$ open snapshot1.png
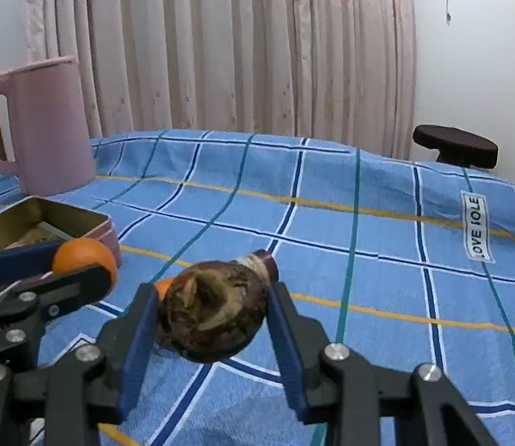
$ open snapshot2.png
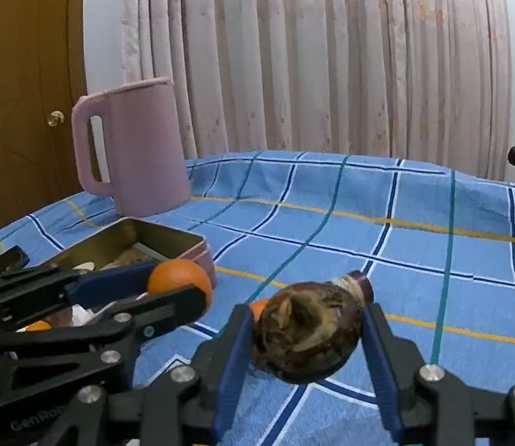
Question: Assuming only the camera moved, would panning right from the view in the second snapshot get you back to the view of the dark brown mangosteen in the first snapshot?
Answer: Yes.

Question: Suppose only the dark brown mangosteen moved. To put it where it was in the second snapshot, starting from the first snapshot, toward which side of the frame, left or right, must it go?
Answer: Right.

